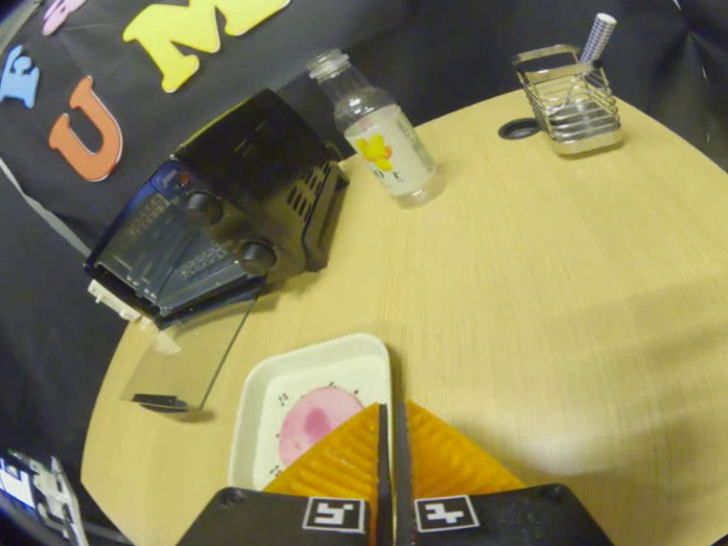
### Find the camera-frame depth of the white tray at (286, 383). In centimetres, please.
25.9cm

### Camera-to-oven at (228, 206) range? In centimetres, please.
27.6cm

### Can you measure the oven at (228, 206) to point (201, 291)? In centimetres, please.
21.2cm

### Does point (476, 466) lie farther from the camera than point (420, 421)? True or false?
false

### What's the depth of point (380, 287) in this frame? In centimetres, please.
28.5cm

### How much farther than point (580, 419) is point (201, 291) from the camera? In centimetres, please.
30.3cm

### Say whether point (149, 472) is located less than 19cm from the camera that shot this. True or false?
false

